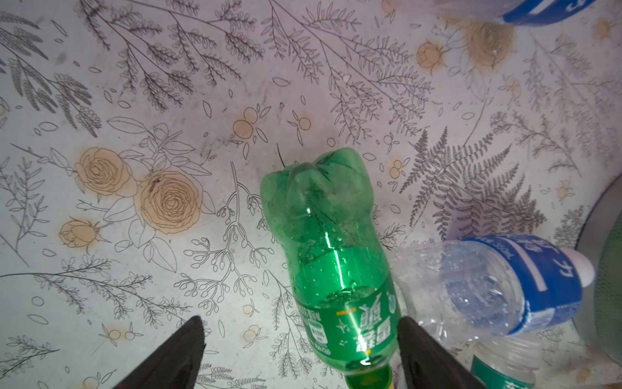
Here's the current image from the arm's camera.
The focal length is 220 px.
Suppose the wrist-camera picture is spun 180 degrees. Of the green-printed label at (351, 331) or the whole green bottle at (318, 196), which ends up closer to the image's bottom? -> the whole green bottle
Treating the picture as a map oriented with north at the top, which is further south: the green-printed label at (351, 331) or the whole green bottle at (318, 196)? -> the green-printed label
